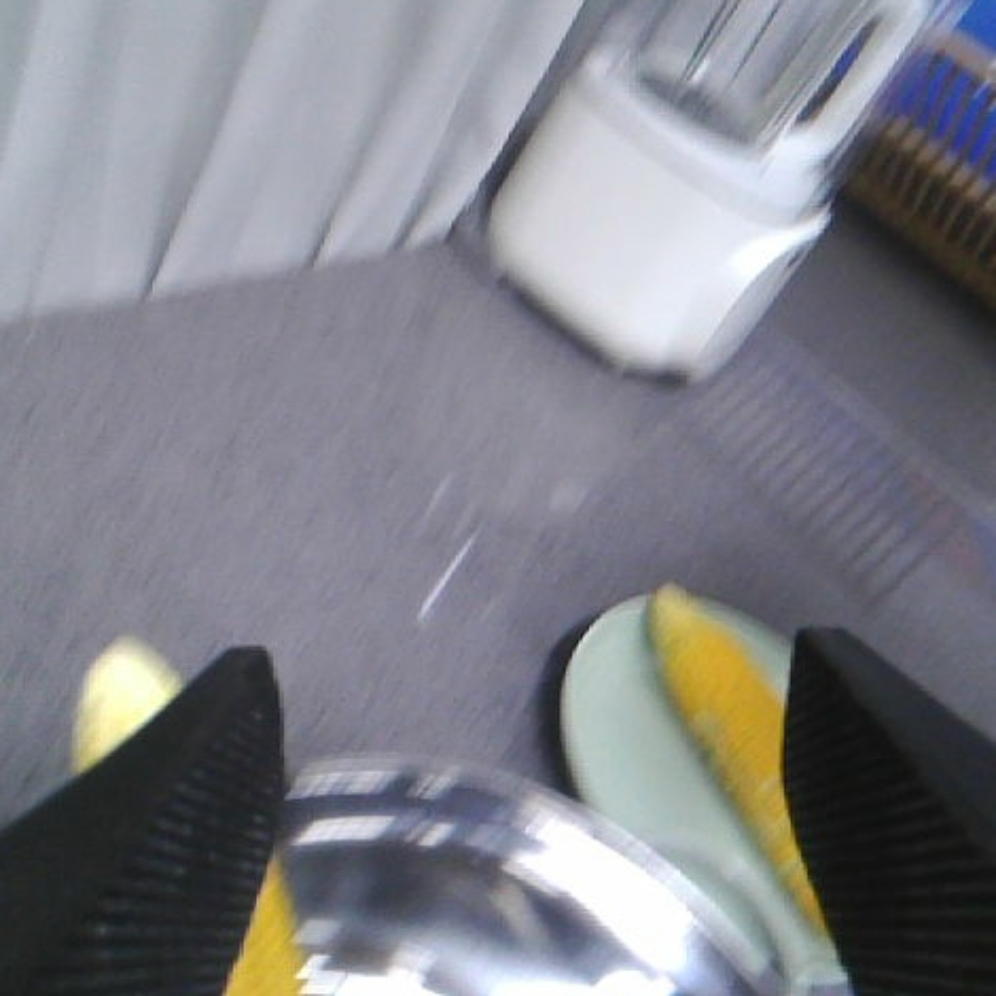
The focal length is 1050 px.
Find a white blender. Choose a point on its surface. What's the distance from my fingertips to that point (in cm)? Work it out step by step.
Where the fingertips would meet: at (532, 709), depth ≈ 12.0 cm
White blender: at (662, 202), depth ≈ 70.1 cm
Ahead = object depth - fingertip depth = 70.1 - 12.0 = 58.1 cm
Right of the fingertips ≈ 8.7 cm
Down from the fingertips ≈ -19.2 cm
Distance = sqrt(ahead^2 + right^2 + down^2) = sqrt(58.1^2 + 8.7^2 + (-19.2)^2) = 61.8 cm
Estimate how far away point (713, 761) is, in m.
0.522
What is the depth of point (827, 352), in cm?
98.0
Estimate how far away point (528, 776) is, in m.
0.480
